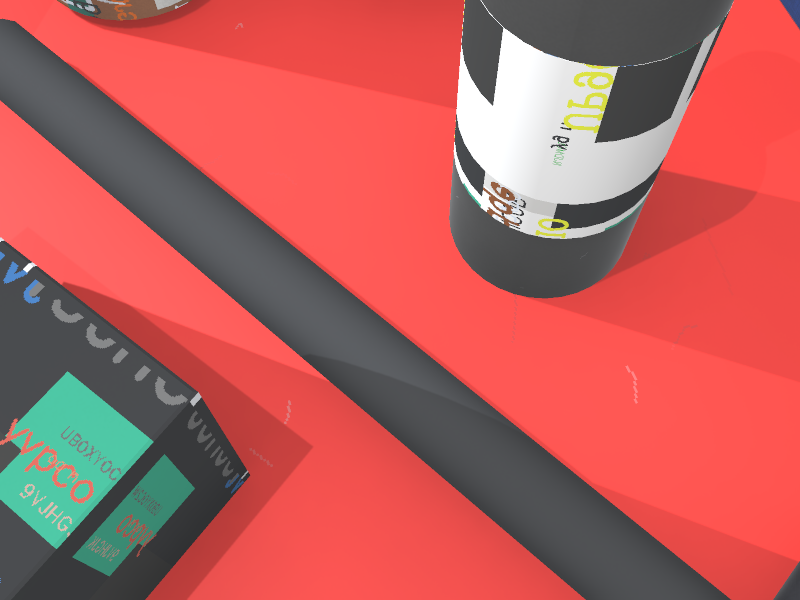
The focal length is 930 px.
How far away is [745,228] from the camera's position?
1.015 feet

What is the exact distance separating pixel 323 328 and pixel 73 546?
9.5cm

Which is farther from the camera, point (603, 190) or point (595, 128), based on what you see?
point (603, 190)

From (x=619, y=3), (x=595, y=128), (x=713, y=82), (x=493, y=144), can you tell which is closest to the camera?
(x=619, y=3)

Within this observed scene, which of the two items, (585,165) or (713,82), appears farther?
(713,82)

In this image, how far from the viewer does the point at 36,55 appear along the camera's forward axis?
312 millimetres

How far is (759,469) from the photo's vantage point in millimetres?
275

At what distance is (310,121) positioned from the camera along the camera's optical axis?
329mm

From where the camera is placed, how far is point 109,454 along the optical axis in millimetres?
201

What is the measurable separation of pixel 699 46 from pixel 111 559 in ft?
0.584

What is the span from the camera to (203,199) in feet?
0.941

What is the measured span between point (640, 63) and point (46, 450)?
151 millimetres

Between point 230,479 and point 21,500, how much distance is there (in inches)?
2.87

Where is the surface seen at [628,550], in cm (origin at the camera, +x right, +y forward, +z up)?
(5.9, 24.1, -6.5)

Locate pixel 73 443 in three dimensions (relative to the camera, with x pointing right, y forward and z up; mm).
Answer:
(-71, 202, -31)

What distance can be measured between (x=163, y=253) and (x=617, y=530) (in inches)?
6.60

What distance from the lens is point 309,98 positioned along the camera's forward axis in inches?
13.13

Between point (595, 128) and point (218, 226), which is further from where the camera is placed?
point (218, 226)

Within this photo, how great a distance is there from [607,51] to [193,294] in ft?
0.535

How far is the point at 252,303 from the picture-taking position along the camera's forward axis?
27.9 centimetres

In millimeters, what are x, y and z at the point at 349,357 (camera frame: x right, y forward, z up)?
(-14, 266, -16)

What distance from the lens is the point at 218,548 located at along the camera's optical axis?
0.267 meters

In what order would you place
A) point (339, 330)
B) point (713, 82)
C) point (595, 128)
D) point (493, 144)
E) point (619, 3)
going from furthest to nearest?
point (713, 82) > point (339, 330) > point (493, 144) > point (595, 128) > point (619, 3)
